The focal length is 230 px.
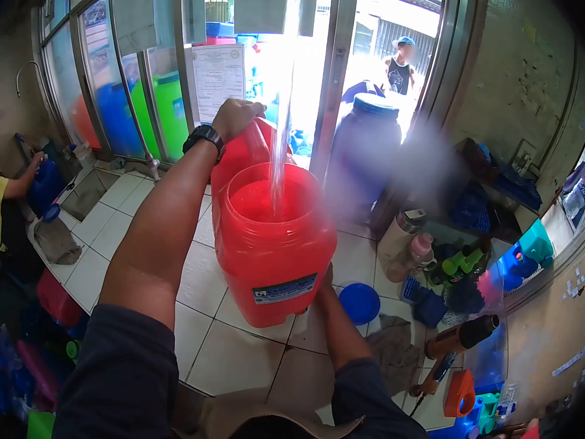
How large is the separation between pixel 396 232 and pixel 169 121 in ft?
2.976

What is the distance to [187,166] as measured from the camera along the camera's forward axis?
0.817ft

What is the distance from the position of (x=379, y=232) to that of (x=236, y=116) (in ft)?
1.971

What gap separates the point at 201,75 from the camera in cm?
55.3

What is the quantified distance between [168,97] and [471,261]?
1219 mm

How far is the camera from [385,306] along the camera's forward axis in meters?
0.577

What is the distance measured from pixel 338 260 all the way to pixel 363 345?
31.4 cm

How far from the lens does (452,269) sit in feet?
1.828

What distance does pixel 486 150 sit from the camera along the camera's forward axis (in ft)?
1.087

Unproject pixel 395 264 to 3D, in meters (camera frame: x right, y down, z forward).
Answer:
(0.328, 0.142, 0.650)

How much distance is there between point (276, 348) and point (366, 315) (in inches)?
10.14

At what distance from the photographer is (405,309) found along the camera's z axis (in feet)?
1.858

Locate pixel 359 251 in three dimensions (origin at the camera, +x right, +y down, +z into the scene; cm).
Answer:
(21.5, 10.5, 70.0)

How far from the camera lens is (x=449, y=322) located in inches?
21.22

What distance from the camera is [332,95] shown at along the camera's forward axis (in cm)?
50.3

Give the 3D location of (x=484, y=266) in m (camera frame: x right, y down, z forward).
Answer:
(0.626, 0.152, 0.514)

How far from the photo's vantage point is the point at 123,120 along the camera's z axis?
0.752 meters
